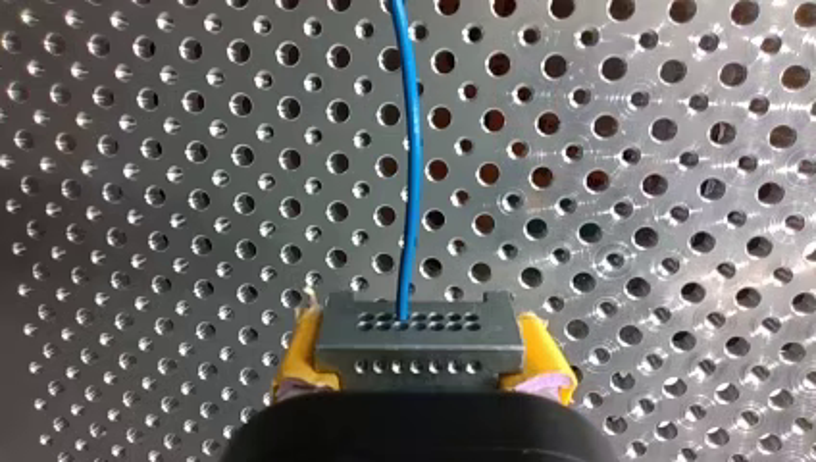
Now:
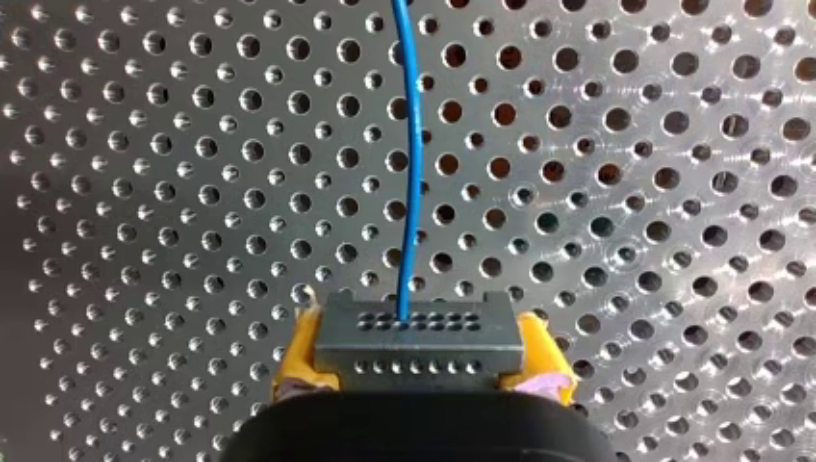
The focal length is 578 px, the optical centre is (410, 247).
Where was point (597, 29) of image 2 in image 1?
[585, 37]
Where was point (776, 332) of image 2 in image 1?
[763, 337]
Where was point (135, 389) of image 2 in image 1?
[125, 394]
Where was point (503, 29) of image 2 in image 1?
[492, 36]
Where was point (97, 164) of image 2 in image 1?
[87, 168]
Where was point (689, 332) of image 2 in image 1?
[678, 337]
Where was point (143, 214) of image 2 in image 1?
[133, 219]
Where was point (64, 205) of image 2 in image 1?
[54, 209]
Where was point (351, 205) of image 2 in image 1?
[341, 210]
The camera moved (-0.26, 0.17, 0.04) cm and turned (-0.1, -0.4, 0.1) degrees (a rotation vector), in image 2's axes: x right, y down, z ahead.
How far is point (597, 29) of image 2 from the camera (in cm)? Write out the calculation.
In image 1: (585, 37)
Lens distortion: small
With the camera's turn undone = (585, 37) rotated by (0.1, 0.4, -0.1) degrees = (589, 35)
Disparity in x = 589 - 597 = -8 px, too small to triangulate
Depth by eye ~ 20.9 cm
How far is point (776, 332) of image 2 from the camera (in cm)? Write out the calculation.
In image 1: (763, 337)
Lens distortion: small
With the camera's turn undone = (763, 337) rotated by (0.1, 0.4, -0.1) degrees = (769, 336)
Disparity in x = 769 - 776 = -7 px, too small to triangulate
Depth by eye ~ 22.2 cm
